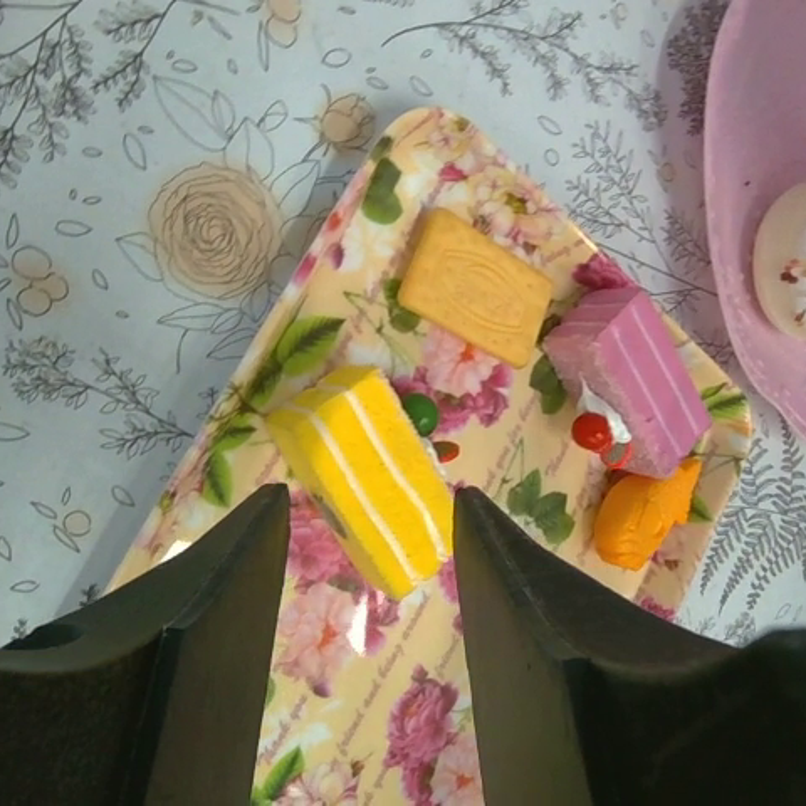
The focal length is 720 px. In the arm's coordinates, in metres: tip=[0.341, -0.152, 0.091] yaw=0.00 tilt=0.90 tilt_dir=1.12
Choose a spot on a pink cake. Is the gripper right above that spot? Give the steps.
Pink cake: pixel (608, 345)
Where the gripper would land: (248, 451)
Offset right in the image ≈ 0.118 m
Offset up in the image ≈ 0.033 m
Image right, in the arm's axes = (cos(yaw), sin(yaw)) = (cos(0.00), sin(0.00)) = (1.000, 0.000)
Image up, in the arm's axes = (-sin(yaw), cos(yaw)) = (0.000, 1.000)
Move = offset right × image right + offset up × image up = 0.118 × (1.000, 0.000) + 0.033 × (0.000, 1.000) = (0.118, 0.033) m
Target = tip + move = (0.341, -0.152) + (0.118, 0.033) = (0.459, -0.119) m
Distance to move = √(0.118² + 0.033²) = 0.123 m
Lined up (within 0.02 m)? 0.123 ≥ 0.02, so no
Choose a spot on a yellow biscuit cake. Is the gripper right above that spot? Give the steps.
Yellow biscuit cake: pixel (341, 429)
Where the gripper would land: (248, 451)
Offset right in the image ≈ 0.017 m
Offset up in the image ≈ 0.009 m
Image right, in the arm's axes = (cos(yaw), sin(yaw)) = (cos(0.00), sin(0.00)) = (1.000, 0.000)
Image up, in the arm's axes = (-sin(yaw), cos(yaw)) = (0.000, 1.000)
Move = offset right × image right + offset up × image up = 0.017 × (1.000, 0.000) + 0.009 × (0.000, 1.000) = (0.017, 0.009) m
Target = tip + move = (0.341, -0.152) + (0.017, 0.009) = (0.358, -0.143) m
Distance to move = √(0.017² + 0.009²) = 0.019 m
Lined up (within 0.02 m)? 0.019 < 0.02, so yes
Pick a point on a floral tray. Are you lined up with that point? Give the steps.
Floral tray: pixel (366, 729)
Where the gripper would land: (248, 451)
Offset right in the image ≈ 0.040 m
Offset up in the image ≈ -0.099 m
Image right, in the arm's axes = (cos(yaw), sin(yaw)) = (cos(0.00), sin(0.00)) = (1.000, 0.000)
Image up, in the arm's axes = (-sin(yaw), cos(yaw)) = (0.000, 1.000)
Move = offset right × image right + offset up × image up = 0.040 × (1.000, 0.000) + (-0.099) × (0.000, 1.000) = (0.040, -0.099) m
Target = tip + move = (0.341, -0.152) + (0.040, -0.099) = (0.381, -0.251) m
Distance to move = √(0.040² + (-0.099)²) = 0.107 m
Lined up (within 0.02 m)? 0.107 ≥ 0.02, so no
